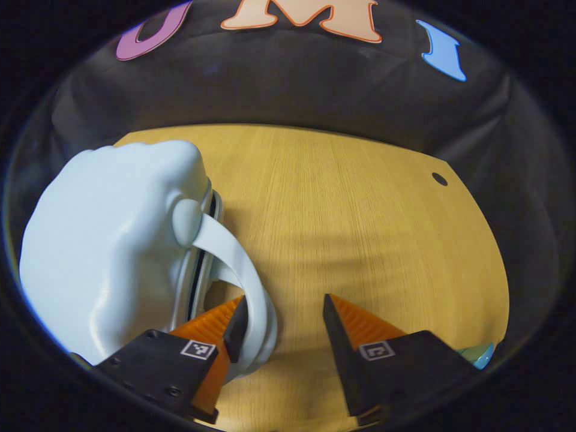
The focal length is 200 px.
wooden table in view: yes
